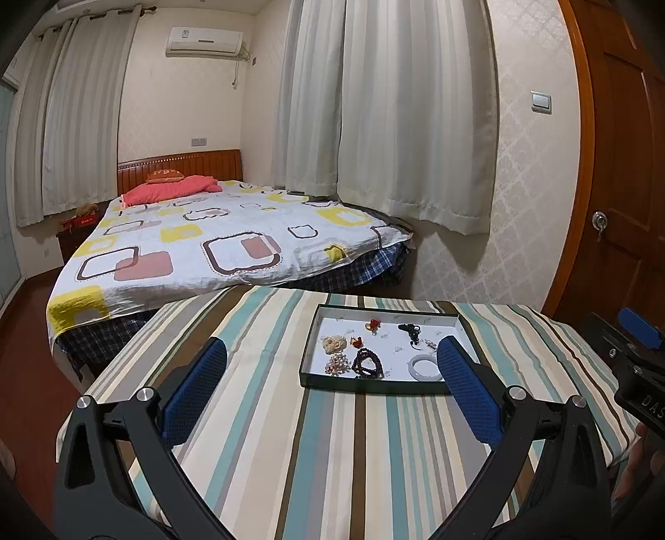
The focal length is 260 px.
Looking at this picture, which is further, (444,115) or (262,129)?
(262,129)

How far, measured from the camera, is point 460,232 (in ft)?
3.129

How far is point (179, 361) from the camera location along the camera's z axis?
0.401m

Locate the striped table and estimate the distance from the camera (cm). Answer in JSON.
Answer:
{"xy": [291, 435], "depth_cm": 30.2}

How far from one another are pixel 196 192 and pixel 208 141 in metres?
0.833

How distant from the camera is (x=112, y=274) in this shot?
1.773ft

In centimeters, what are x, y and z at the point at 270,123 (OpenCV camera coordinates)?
(-57.8, -134.5, 207.5)

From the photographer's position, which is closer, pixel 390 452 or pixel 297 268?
pixel 390 452

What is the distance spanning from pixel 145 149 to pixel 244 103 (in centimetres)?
121.1

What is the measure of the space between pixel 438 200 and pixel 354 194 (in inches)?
19.32

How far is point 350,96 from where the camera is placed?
1.138 m

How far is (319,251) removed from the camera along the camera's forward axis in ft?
3.147

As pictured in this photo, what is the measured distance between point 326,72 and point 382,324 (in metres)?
1.437

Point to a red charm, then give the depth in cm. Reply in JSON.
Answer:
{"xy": [373, 323], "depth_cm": 55.2}

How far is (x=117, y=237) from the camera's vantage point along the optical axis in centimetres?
81.5

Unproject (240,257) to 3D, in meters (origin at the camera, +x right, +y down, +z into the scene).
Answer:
(-0.305, -0.034, 0.807)

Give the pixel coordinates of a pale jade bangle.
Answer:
(422,367)

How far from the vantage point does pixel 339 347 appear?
48.2 cm

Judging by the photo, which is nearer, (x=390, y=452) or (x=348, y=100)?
(x=390, y=452)

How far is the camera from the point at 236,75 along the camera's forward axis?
7.047ft

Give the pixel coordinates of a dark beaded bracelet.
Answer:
(367, 364)

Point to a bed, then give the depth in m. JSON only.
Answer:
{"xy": [216, 241], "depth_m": 0.855}

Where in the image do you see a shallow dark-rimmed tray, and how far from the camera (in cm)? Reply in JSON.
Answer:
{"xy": [374, 388], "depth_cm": 37.7}
